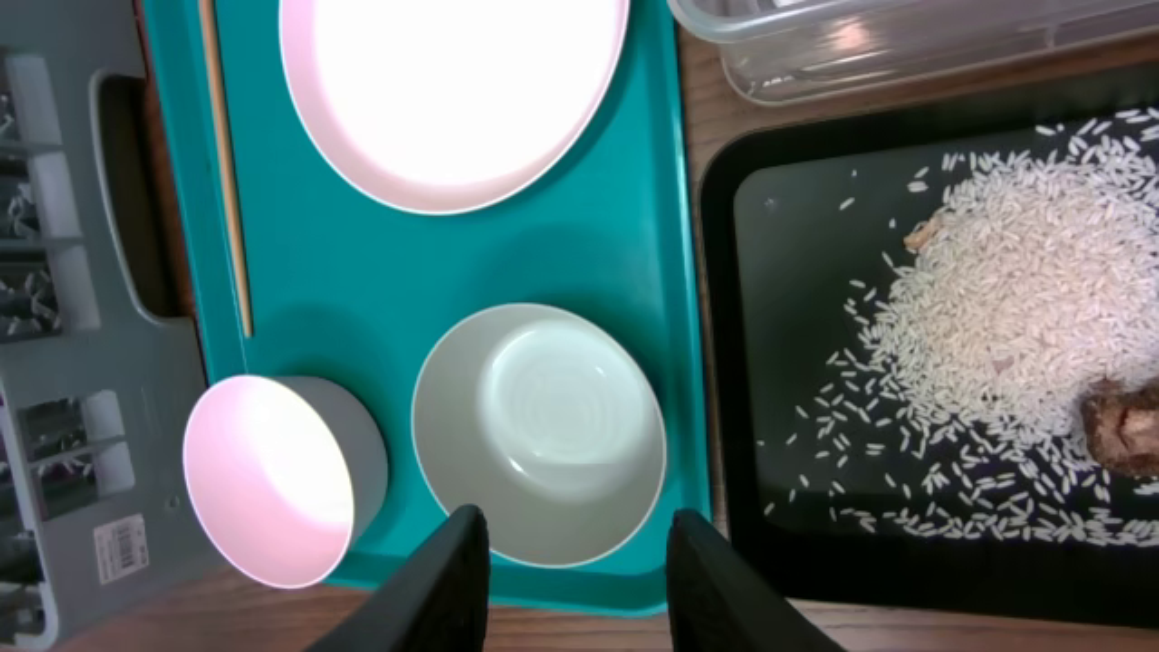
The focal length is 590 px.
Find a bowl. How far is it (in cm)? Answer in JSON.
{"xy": [536, 419], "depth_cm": 30.4}
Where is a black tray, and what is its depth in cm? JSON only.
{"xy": [779, 272], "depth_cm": 25.9}
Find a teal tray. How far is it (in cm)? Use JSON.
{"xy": [372, 272], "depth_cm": 33.2}
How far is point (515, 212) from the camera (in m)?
0.298
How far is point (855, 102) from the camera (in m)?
0.241
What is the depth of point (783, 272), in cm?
25.9
